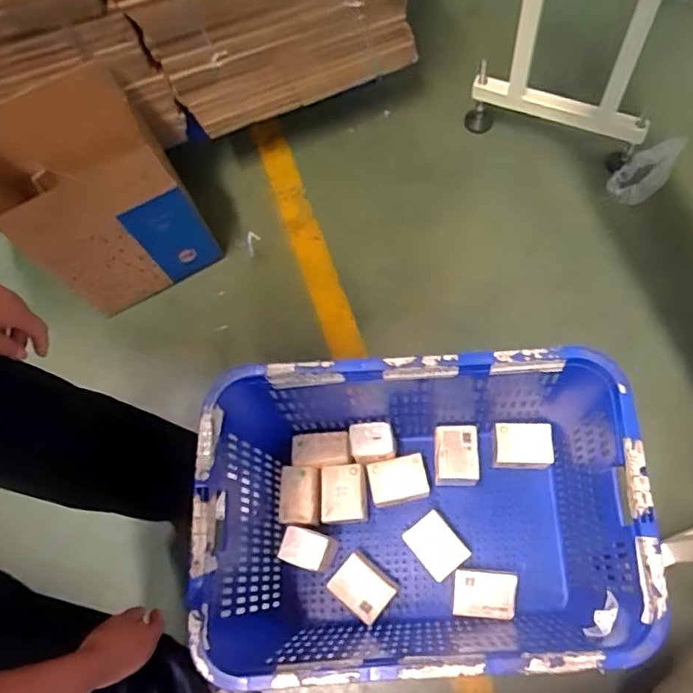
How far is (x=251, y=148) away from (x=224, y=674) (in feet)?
4.272

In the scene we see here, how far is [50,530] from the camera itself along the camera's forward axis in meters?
1.234

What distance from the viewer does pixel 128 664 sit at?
0.622 meters

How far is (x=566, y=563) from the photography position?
1.040 metres

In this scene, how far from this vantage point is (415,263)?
5.140ft

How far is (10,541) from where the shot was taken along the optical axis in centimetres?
120.2

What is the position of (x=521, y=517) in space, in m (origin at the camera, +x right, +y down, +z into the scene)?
(0.378, 0.368, 1.107)

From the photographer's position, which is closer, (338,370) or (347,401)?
(338,370)

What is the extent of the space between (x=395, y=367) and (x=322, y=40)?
86.8 centimetres

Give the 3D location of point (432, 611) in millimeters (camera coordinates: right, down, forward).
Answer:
(176, 544, 1055)

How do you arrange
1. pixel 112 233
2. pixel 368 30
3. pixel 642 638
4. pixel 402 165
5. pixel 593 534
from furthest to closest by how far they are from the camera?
pixel 402 165
pixel 368 30
pixel 112 233
pixel 593 534
pixel 642 638

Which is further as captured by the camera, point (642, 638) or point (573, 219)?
point (573, 219)

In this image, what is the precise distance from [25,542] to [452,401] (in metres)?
0.951

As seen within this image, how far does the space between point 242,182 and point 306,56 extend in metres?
0.334

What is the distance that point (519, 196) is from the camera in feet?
4.851

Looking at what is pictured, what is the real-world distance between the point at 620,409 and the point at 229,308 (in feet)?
3.120

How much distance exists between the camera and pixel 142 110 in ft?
4.477

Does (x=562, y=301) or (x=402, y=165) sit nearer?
(x=562, y=301)

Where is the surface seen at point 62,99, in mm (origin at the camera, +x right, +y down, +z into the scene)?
(-568, -494, 1277)

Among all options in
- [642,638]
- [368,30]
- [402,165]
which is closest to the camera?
[642,638]

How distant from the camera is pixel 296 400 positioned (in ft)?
3.364

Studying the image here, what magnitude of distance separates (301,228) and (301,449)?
596 millimetres

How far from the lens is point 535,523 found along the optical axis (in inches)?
43.09
